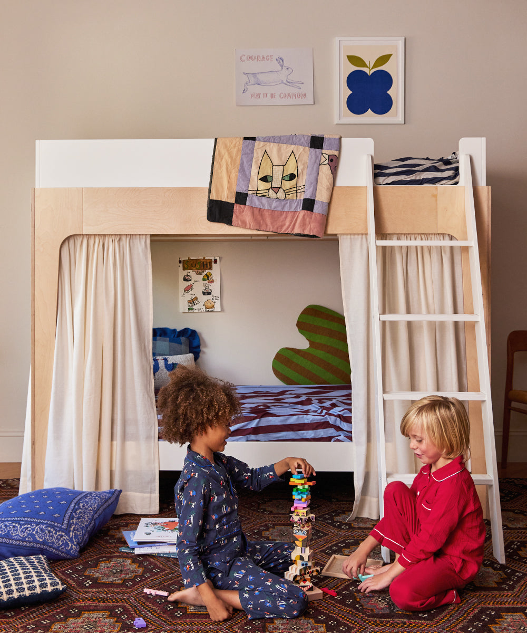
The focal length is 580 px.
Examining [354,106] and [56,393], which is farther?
[354,106]

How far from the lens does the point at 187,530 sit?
1729 millimetres

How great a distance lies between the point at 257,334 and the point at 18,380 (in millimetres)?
1590

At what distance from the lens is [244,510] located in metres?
2.76

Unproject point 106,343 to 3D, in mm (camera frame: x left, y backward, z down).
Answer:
(722, -2656, 122)

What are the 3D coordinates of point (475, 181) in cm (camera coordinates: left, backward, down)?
(-95, -261, -61)

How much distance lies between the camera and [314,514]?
2.71 metres

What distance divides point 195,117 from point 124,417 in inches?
80.8

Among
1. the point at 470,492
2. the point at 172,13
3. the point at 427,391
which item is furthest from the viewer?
the point at 172,13

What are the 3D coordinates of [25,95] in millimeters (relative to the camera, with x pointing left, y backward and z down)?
(1536, -3738, -1424)

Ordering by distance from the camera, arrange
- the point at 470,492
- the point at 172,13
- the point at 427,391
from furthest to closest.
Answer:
the point at 172,13, the point at 427,391, the point at 470,492

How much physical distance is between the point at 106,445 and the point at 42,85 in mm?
2461

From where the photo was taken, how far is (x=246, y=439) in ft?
8.91

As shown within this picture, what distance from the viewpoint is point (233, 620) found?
174cm

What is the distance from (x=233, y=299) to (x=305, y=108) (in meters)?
1.32

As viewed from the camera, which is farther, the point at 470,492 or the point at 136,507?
the point at 136,507

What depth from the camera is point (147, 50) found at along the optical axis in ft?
12.2

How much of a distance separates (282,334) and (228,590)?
226 centimetres

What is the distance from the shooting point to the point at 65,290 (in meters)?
2.67

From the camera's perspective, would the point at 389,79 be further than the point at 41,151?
Yes

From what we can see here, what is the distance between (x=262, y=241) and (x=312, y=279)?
42cm

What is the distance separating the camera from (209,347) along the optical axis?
12.8 ft

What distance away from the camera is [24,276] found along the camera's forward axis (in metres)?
3.76
